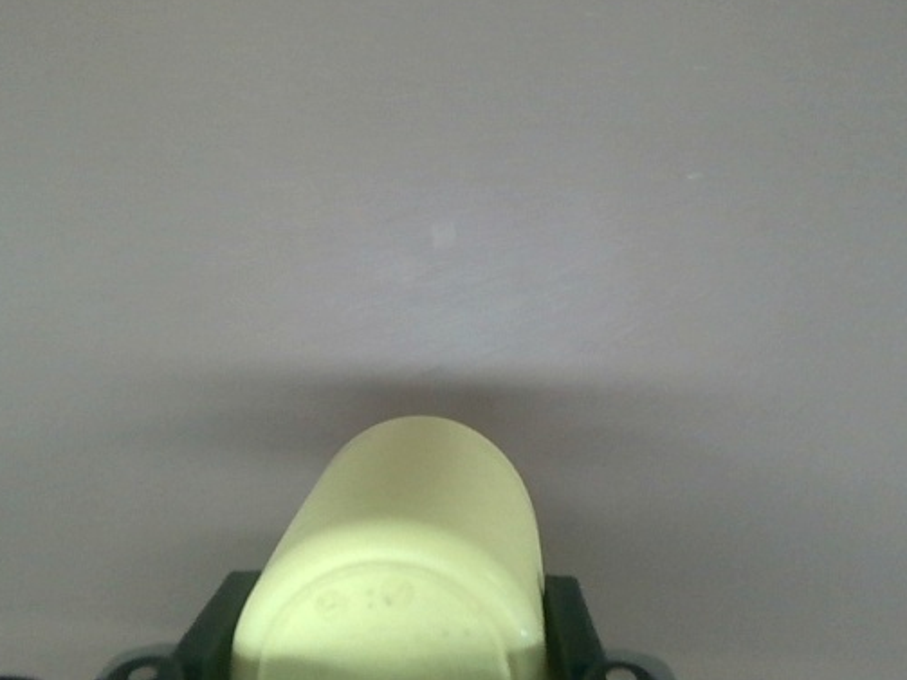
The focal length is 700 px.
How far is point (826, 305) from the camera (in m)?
0.255
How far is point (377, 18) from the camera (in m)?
0.256
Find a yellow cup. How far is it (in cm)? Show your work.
Location: (390, 635)
Endpoints: (247, 600), (540, 600)
Apparent span = 540 − 247 = 293 px
Physical span ≈ 5.2 cm
Distance from the camera = focal length × physical span / apparent span = 700 × 5.2 / 293 = 12.4 cm
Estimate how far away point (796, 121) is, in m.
0.254
